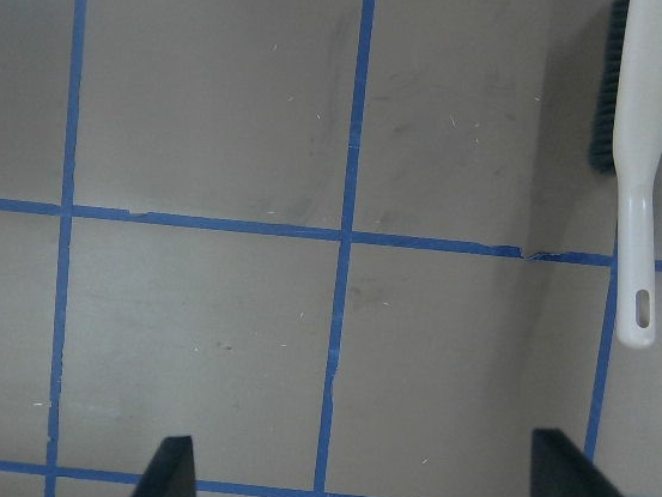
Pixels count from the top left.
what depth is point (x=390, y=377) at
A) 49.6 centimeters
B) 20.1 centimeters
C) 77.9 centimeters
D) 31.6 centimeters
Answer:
A
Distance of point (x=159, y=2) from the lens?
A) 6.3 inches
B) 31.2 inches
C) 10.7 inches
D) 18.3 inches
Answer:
D
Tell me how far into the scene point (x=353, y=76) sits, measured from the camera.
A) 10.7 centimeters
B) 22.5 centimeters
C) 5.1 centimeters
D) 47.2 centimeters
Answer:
D
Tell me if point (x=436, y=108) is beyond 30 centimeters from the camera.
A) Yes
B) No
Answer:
A
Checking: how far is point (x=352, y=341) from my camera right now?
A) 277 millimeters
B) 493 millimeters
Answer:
B
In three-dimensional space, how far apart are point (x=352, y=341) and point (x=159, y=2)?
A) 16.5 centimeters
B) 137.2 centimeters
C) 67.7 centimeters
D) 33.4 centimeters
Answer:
D
